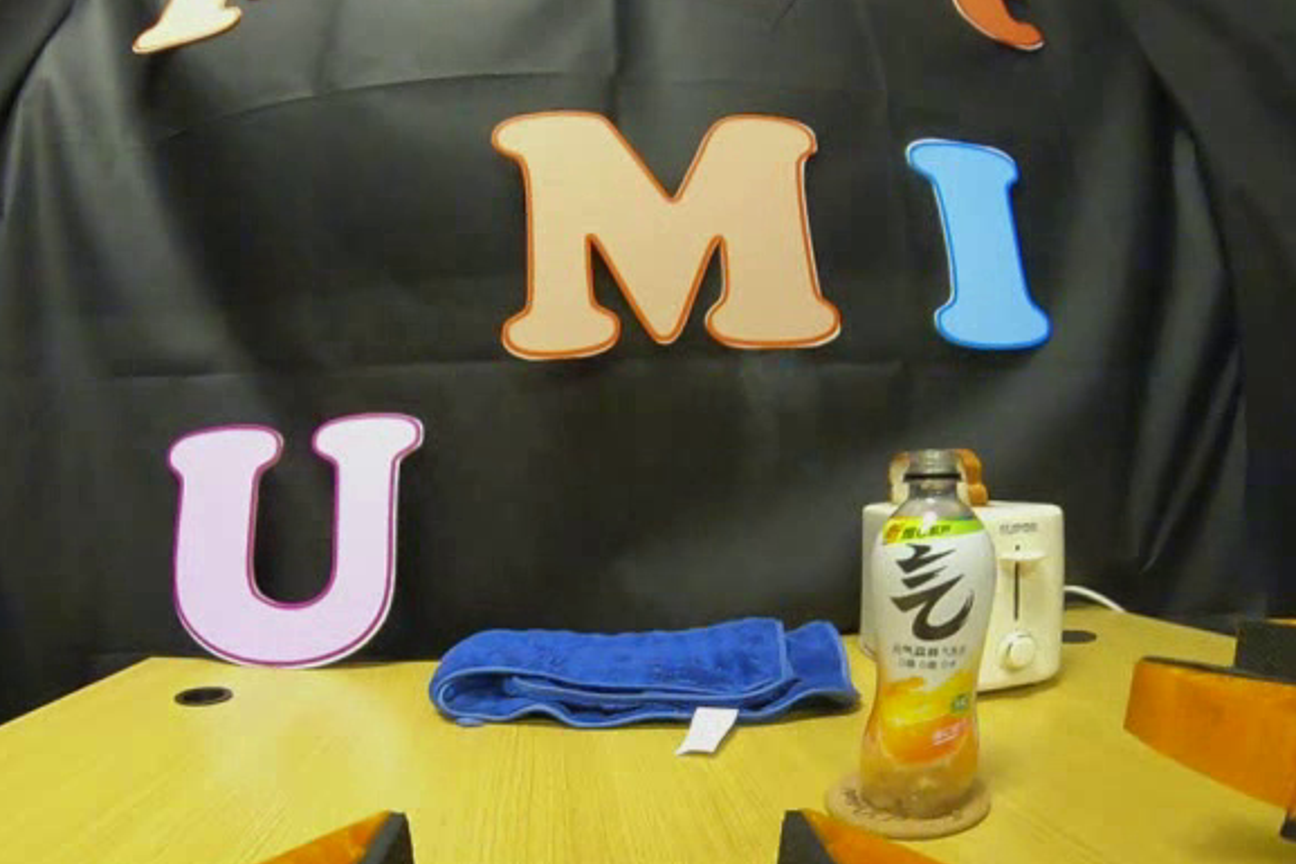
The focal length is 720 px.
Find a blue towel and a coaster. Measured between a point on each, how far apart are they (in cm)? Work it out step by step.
Blue towel: pixel (594, 678), depth ≈ 53.3 cm
Coaster: pixel (973, 809), depth ≈ 28.7 cm
Offset in the image plane ≈ 18.6 cm
Depth offset = 53.3 - 28.7 = 24.6 cm
Total distance = √(offset in the image plane² + depth offset²) = √(18.6² + 24.6²) = 30.8 cm
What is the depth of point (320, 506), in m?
0.686
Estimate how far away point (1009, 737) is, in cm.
37.9
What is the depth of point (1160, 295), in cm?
58.6
